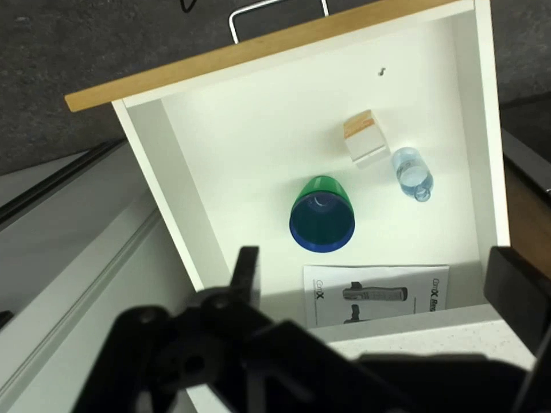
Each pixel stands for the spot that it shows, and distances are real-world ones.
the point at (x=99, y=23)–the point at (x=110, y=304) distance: 1045 mm.
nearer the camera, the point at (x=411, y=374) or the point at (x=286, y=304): The point at (x=411, y=374).
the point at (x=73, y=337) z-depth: 494 mm.
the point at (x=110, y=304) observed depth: 564 mm.
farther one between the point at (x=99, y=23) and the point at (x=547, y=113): The point at (x=99, y=23).
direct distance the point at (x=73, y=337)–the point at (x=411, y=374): 496 mm.
